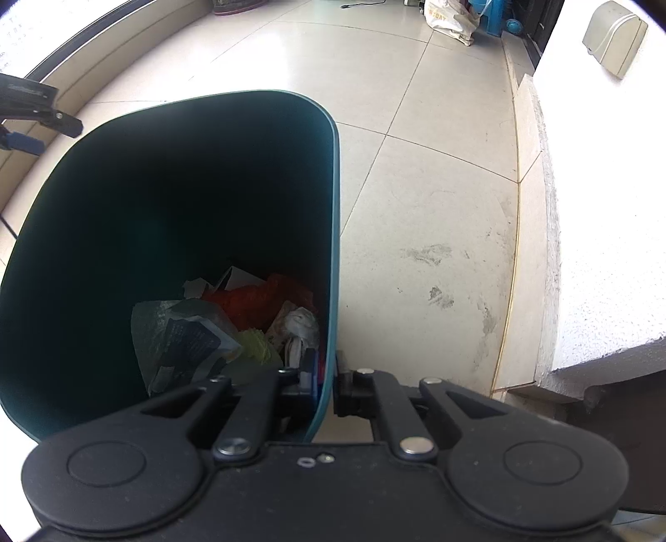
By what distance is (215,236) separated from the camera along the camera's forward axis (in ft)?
0.89

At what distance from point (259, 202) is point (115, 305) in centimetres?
14.5

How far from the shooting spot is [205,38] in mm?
814

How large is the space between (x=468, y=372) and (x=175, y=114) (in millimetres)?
398

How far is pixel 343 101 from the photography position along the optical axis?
1.908ft

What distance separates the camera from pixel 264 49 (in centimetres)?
72.0

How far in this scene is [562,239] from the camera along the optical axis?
304 mm

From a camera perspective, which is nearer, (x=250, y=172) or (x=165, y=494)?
(x=165, y=494)

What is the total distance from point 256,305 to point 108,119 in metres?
0.84

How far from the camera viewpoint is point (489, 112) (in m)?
0.58

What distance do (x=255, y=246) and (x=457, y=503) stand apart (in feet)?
0.86

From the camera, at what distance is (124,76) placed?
0.75m

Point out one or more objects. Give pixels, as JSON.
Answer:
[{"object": "bin", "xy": [333, 209]}]

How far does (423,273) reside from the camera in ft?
1.33

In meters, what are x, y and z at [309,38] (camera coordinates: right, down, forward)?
(-0.055, -0.749, 0.742)

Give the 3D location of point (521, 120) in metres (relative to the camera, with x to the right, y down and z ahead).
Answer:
(0.435, -0.358, 0.520)

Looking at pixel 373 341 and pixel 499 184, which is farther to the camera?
pixel 499 184

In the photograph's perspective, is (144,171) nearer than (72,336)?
No
